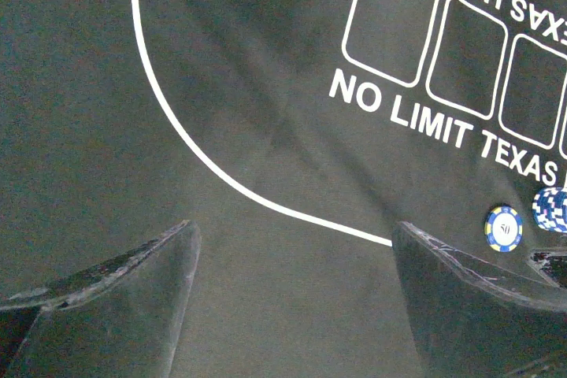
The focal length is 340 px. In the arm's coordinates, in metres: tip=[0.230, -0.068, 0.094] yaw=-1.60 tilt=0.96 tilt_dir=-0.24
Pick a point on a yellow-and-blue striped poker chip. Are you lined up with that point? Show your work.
Yellow-and-blue striped poker chip: pixel (502, 222)
Where the gripper would land, going straight down: (255, 221)
Error right in the image ≈ 0.216 m
Error up in the image ≈ -0.005 m
Image right, in the arm's axes = (cos(yaw), sin(yaw)) = (cos(-1.60), sin(-1.60)) = (-0.029, -1.000)
Image up, in the arm's axes = (-sin(yaw), cos(yaw)) = (1.000, -0.029)
Move = error right · image right + error up · image up = 0.216 · (-0.029, -1.000) + (-0.005) · (1.000, -0.029) = (-0.011, -0.216) m
Target = tip + move = (0.230, -0.068) + (-0.011, -0.216) = (0.219, -0.284) m
Distance to move = √((-0.011)² + (-0.216)²) = 0.216 m
Lined up (within 0.02 m)? 0.216 ≥ 0.02, so no
